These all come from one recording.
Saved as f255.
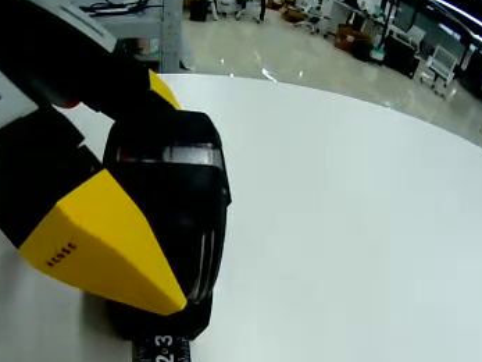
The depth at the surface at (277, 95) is 34.3 cm.
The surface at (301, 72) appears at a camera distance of 270.8 cm.
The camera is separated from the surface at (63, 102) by 12.2 cm.
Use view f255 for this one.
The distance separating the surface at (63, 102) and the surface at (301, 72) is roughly 287.2 cm.
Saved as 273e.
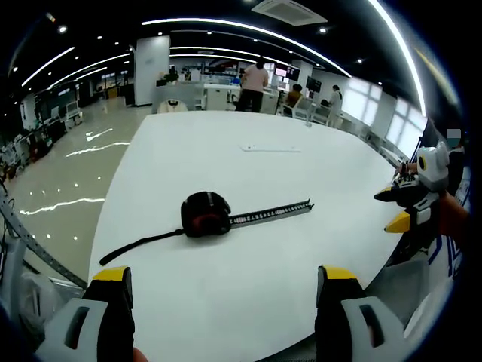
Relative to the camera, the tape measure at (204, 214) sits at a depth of 25.6 cm.
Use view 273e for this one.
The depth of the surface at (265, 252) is 28.5 cm.
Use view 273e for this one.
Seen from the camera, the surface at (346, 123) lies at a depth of 394.4 cm.
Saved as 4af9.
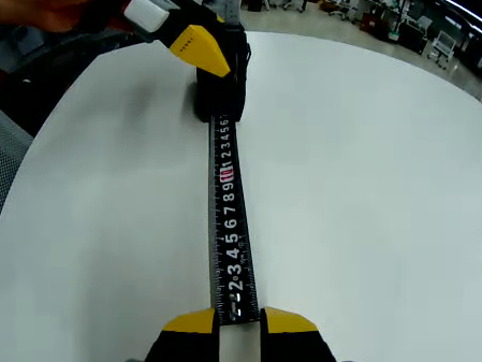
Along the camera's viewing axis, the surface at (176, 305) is 12.3 cm out.
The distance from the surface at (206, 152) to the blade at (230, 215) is 7.1 cm.
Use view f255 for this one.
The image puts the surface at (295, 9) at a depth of 423.4 cm.
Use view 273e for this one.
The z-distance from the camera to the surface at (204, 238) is 29.6 cm.
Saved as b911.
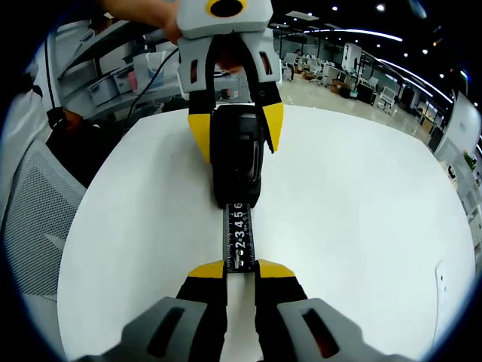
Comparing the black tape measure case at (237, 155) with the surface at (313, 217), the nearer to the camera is the black tape measure case at (237, 155).
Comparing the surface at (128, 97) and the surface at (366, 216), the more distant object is the surface at (128, 97).
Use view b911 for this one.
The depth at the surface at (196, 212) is 16.2 cm.
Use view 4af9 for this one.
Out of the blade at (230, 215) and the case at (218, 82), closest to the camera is the blade.
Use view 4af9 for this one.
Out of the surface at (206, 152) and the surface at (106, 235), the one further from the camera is the surface at (206, 152).
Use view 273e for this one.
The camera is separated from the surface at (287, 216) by 35.9 cm.
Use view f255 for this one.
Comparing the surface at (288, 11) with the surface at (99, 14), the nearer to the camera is the surface at (99, 14).
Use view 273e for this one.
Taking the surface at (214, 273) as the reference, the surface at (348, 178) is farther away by 31.1 cm.
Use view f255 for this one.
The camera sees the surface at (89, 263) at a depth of 6.1 cm.
